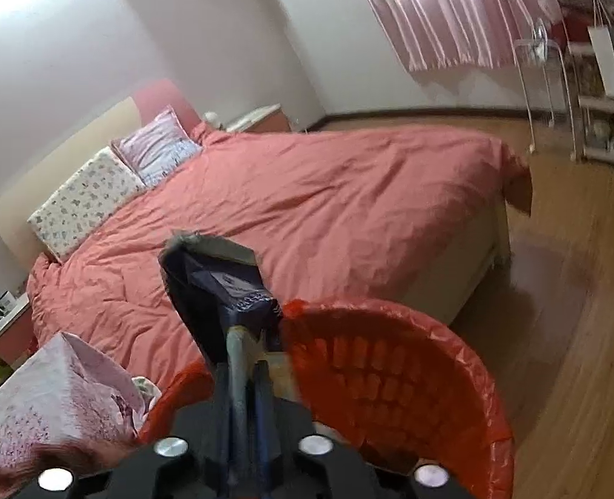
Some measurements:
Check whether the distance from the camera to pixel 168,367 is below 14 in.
no

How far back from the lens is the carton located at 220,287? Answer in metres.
0.125 m

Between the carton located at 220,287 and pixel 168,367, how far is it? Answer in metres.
0.660 m

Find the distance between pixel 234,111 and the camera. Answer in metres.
2.583 m

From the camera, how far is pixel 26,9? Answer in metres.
1.520 m

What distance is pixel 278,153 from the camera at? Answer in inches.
58.4 in

